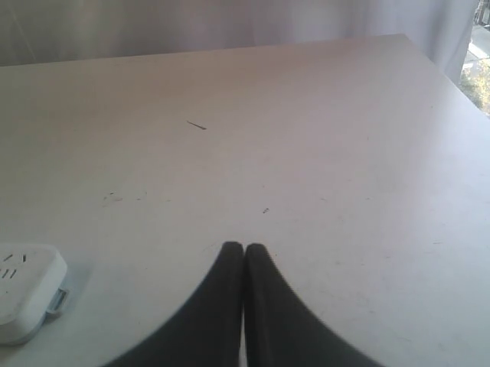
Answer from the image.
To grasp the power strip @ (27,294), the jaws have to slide left.
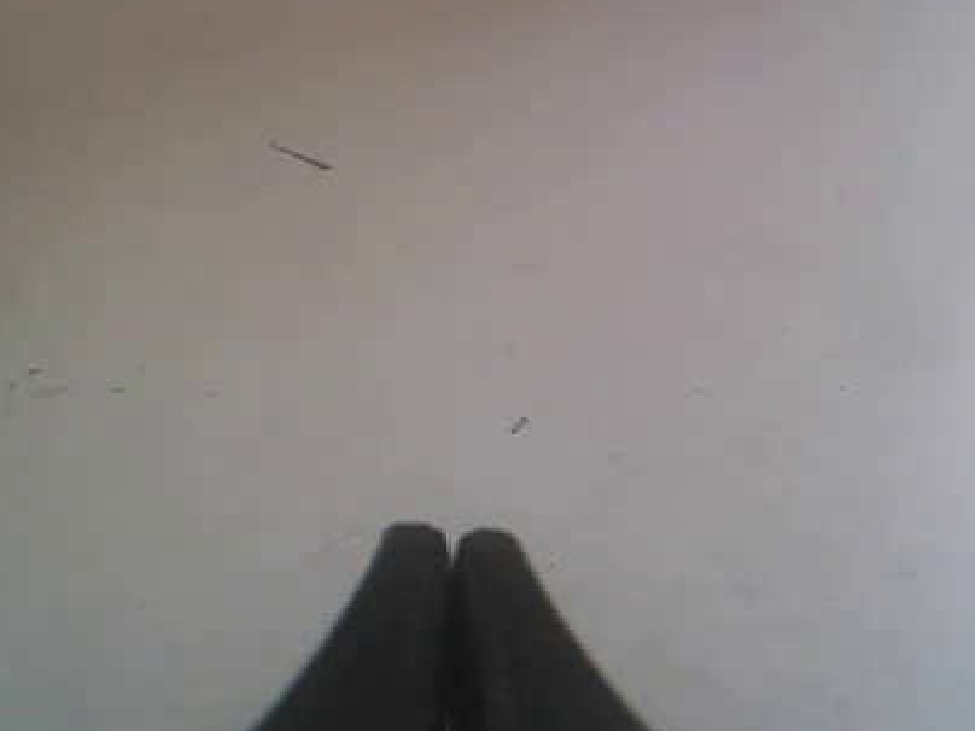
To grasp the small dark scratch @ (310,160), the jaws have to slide left.
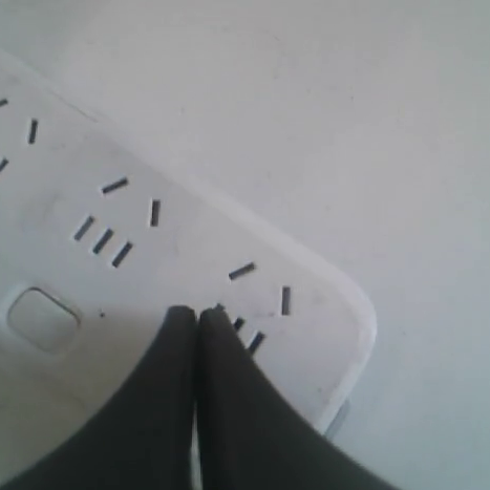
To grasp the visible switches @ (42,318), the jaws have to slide left.
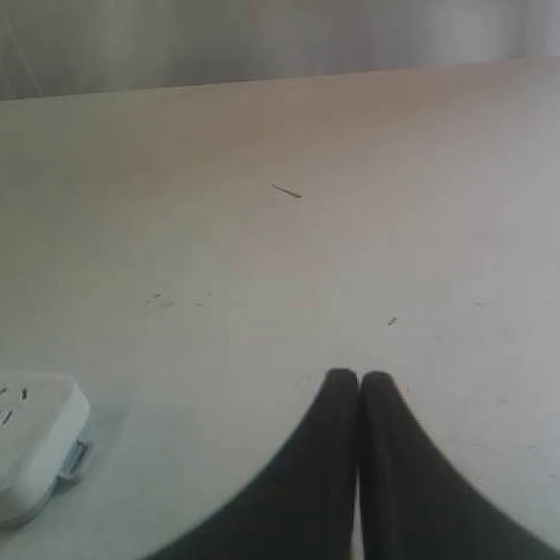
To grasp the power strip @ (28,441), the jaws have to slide left.
